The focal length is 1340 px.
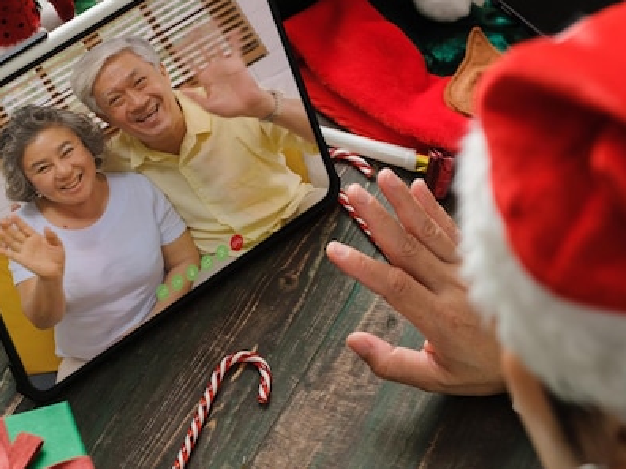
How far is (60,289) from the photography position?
117 centimetres

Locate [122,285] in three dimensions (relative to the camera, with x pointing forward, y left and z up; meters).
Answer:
(1.21, 0.17, -0.05)

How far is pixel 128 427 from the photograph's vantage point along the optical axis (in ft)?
3.84

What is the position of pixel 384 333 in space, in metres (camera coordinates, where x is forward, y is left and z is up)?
(1.25, -0.07, -0.09)

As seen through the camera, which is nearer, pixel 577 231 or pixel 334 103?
pixel 577 231

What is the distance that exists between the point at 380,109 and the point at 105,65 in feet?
1.11

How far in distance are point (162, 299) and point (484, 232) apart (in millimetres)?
614

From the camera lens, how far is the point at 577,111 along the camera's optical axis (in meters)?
0.61

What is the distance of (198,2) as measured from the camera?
4.06 feet

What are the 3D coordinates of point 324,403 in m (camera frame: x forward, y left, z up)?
(1.19, -0.01, -0.15)

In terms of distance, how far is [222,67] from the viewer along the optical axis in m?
1.25

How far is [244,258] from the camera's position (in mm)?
1283

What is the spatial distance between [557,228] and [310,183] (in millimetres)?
714

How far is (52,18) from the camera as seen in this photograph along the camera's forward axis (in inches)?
55.8

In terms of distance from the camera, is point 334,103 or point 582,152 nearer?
point 582,152

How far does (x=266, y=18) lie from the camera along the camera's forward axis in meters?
1.28

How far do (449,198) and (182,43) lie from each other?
31 centimetres

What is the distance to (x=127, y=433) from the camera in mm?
1165

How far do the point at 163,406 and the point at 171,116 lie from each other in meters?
0.26

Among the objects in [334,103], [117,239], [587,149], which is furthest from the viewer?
[334,103]

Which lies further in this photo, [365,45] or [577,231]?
[365,45]

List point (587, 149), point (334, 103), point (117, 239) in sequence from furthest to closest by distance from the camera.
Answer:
point (334, 103), point (117, 239), point (587, 149)

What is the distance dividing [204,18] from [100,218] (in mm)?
214
